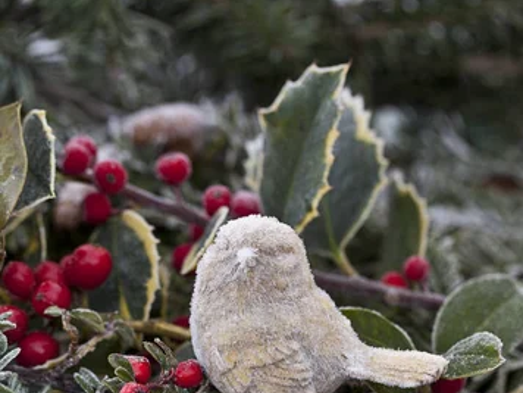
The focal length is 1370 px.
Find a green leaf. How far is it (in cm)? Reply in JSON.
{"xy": [300, 144], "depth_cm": 36.2}
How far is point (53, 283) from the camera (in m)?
0.336
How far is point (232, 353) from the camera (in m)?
0.306
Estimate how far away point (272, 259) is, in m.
0.298
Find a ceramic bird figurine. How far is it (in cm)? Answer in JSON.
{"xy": [281, 328], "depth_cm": 30.5}
